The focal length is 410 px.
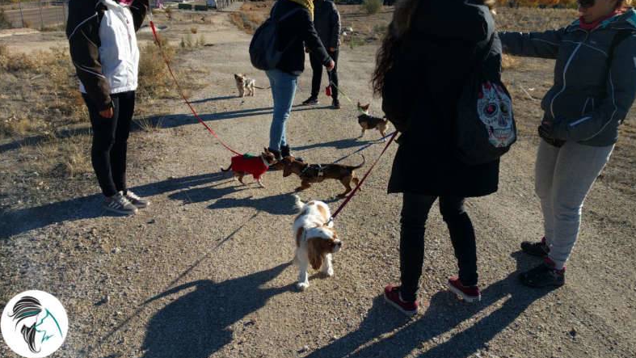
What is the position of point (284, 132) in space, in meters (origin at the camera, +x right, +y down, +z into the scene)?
(-0.44, -0.59, 5.25)

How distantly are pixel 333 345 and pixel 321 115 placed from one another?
5832 millimetres

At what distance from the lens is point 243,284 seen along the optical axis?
3366 millimetres

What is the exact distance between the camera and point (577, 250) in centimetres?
383

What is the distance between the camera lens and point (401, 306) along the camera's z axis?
3.00m

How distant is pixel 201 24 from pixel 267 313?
3026 centimetres

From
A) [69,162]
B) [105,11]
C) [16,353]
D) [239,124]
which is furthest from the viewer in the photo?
[239,124]

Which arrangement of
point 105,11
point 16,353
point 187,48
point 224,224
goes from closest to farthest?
point 16,353 → point 105,11 → point 224,224 → point 187,48

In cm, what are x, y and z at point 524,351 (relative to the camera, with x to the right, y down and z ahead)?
(140, 116, 272)

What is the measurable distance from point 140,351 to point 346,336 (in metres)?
1.36

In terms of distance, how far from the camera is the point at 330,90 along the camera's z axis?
8649 millimetres

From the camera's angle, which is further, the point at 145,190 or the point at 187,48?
the point at 187,48

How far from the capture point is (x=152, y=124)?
6.97 meters

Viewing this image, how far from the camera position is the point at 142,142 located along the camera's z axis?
6218mm

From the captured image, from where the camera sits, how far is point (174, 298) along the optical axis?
3.17 metres

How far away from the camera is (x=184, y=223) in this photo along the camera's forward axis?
4217mm

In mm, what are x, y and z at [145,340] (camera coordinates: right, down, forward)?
(-1158, 1083, 2765)

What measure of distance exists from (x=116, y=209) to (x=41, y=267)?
96 centimetres

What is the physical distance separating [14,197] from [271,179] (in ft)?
9.37

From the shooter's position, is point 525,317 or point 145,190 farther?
point 145,190

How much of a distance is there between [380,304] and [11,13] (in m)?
40.2

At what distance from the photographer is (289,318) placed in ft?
9.87

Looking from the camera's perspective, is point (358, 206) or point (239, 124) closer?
point (358, 206)
